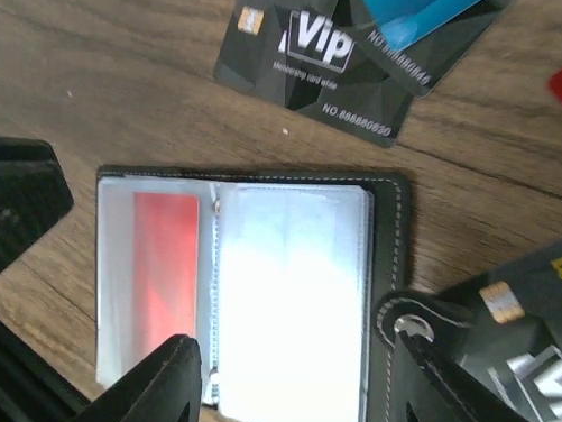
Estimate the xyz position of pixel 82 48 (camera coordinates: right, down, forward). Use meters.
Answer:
(-0.104, -0.085, 0.229)

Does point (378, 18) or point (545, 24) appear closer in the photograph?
point (545, 24)

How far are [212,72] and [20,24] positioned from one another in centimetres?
15.0

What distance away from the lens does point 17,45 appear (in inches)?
10.17

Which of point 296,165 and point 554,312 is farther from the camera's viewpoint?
point 296,165

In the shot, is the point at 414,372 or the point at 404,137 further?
the point at 404,137

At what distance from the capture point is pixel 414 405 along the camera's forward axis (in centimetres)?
8.5

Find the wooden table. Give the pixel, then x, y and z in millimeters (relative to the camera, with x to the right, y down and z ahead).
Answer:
(66, 34), at (-116, -95, 235)

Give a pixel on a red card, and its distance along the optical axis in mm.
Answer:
(163, 259), 195 mm

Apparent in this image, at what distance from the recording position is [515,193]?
0.131 m

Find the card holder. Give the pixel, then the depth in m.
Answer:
(390, 229), 0.146 m

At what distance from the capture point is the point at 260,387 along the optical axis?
172 millimetres

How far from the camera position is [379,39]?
0.148 meters

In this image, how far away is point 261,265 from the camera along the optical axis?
0.169m

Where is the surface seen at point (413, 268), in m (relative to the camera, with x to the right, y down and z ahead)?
(0.045, 0.020, 0.148)

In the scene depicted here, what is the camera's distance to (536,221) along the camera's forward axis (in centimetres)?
12.9

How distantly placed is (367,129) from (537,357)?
9.0 centimetres

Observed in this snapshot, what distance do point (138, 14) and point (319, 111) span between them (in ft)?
0.361

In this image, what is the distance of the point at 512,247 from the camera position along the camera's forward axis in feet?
0.436

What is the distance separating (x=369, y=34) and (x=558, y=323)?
11.0 cm
